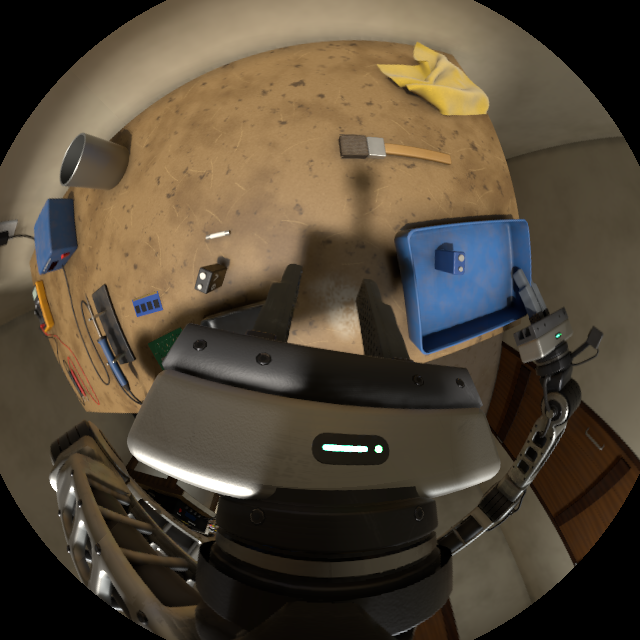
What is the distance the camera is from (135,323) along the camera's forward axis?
263 millimetres

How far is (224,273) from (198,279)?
0.135ft

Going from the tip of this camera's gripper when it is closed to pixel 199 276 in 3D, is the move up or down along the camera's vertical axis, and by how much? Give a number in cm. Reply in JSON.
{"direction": "up", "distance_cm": 2.1}

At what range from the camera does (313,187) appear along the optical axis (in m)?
0.214

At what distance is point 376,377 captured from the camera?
0.063 m

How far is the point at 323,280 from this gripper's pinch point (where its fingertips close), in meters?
0.104

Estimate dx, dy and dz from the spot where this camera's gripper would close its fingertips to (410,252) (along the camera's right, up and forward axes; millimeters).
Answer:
(86, 43, 49)

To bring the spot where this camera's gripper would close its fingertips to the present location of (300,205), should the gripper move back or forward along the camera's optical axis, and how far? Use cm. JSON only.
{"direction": "forward", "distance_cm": 7.1}

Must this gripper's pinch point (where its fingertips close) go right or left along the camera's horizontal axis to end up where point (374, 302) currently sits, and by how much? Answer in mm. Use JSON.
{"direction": "right", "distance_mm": 25}

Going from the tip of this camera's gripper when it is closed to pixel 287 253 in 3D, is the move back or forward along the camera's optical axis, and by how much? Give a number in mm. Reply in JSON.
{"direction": "forward", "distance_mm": 90}

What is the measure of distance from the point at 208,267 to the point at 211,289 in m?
0.025

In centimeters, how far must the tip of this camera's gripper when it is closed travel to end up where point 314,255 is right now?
10.5

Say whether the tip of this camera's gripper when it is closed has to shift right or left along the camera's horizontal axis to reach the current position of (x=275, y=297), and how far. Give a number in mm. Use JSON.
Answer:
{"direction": "left", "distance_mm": 30}

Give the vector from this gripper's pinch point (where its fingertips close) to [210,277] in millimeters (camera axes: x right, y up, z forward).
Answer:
(-123, 19, 52)

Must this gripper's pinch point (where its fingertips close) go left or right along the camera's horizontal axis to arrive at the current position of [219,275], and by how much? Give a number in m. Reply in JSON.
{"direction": "left", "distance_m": 0.123}

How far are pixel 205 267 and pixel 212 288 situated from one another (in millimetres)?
26

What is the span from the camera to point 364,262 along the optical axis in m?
0.246

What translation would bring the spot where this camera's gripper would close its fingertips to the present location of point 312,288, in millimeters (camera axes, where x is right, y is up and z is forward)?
(-16, 12, 105)

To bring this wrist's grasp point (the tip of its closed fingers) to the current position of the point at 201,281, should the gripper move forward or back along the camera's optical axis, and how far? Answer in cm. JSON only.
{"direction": "forward", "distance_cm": 5.3}

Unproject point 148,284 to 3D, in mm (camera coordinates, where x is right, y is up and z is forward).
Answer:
(-255, 53, 243)
